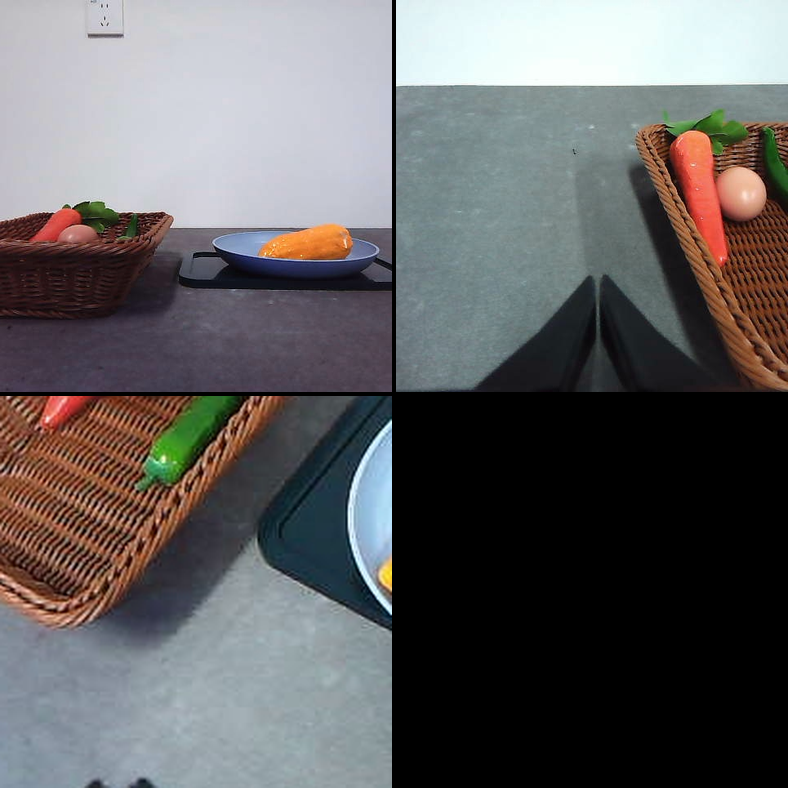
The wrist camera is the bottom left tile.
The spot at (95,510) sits 541 millimetres from the camera.
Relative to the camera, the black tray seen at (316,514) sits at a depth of 512 millimetres.
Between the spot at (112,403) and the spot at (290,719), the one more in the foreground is the spot at (290,719).
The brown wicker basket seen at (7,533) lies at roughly 548 millimetres from the camera.
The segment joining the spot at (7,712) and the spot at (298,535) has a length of 198 millimetres.
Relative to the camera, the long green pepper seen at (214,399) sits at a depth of 527 millimetres.
